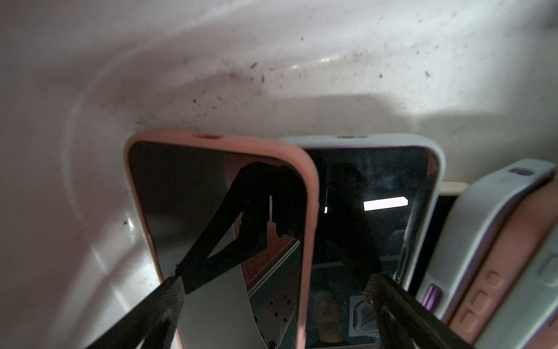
TCP aim correction toward the pink-cased phone @ (479, 306) (inches): right 3.8; down 0.3
